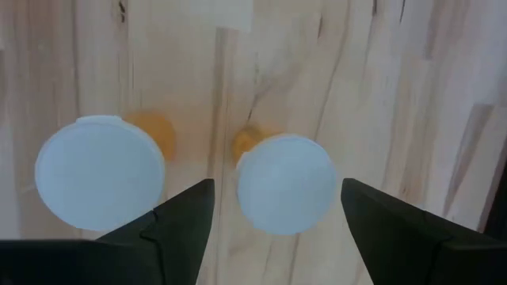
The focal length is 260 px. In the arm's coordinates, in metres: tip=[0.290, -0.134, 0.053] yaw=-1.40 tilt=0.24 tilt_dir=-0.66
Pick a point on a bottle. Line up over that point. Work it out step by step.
Bottle: at (286, 194)
Going straight down, the gripper lands at: (279, 187)
Offset right in the picture ≈ 0.002 m
Offset up in the picture ≈ -0.003 m
Picture right, in the arm's axes = (cos(yaw), sin(yaw)) = (cos(-1.40), sin(-1.40)) = (0.170, -0.985)
Picture up, in the arm's axes = (-sin(yaw), cos(yaw)) = (0.985, 0.170)
Move = offset right × picture right + offset up × picture up = 0.002 × (0.170, -0.985) + (-0.003) × (0.985, 0.170) = (-0.003, -0.002) m
New position = tip + move = (0.290, -0.134) + (-0.003, -0.002) = (0.287, -0.136) m
Length of the move = √((-0.003)² + (-0.002)²) = 0.004 m
Lined up before the move (within 0.02 m)? 0.004 < 0.02, so yes
